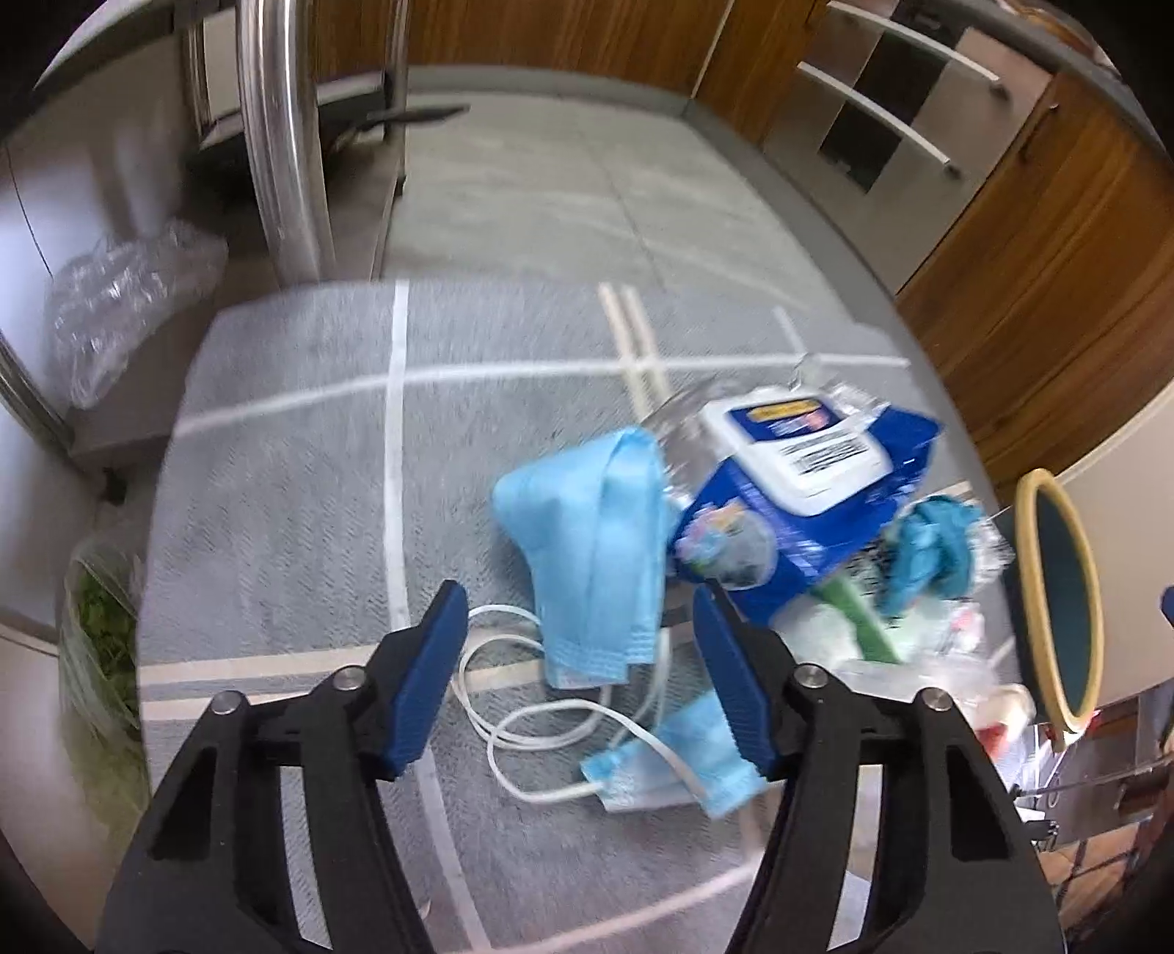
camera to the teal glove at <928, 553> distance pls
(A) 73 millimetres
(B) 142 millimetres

B

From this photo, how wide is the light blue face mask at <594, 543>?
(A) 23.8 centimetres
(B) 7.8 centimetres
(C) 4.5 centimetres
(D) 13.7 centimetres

C

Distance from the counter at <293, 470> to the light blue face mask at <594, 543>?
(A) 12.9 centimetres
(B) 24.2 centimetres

A

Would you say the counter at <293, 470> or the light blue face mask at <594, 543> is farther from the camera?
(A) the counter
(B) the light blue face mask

A

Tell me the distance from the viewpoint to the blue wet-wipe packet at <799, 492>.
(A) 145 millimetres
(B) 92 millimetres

A

